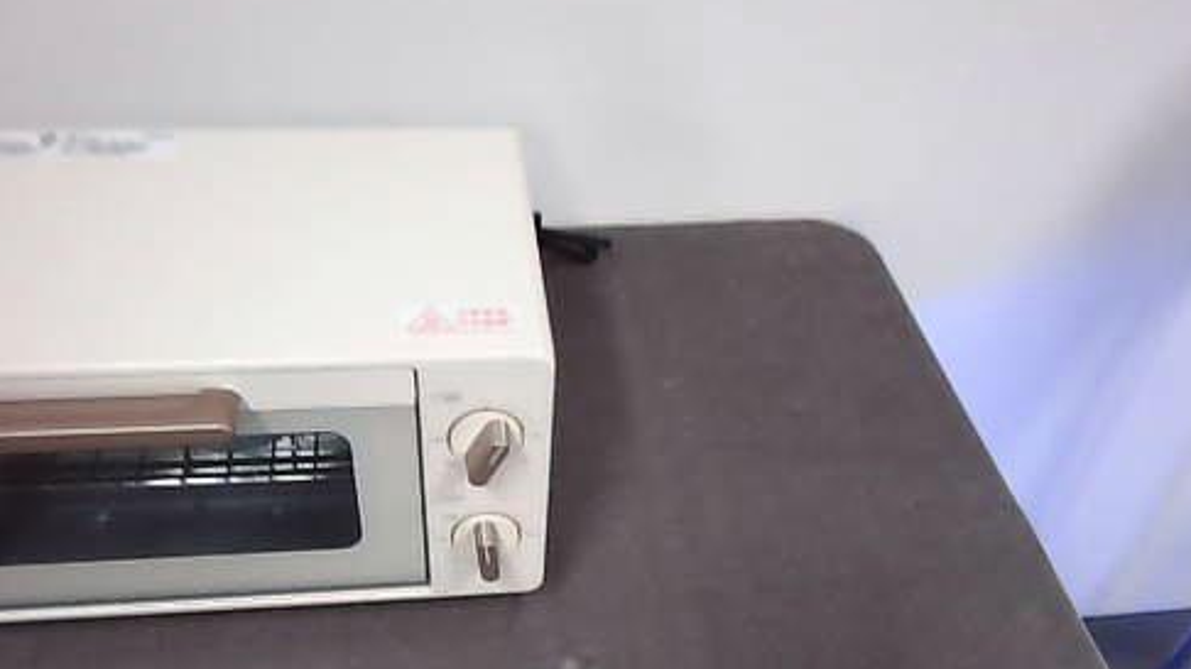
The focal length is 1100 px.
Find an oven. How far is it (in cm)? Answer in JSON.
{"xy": [167, 376], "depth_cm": 48.0}
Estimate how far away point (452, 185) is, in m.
0.592
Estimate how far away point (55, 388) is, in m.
0.477
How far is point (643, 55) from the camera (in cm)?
82.7
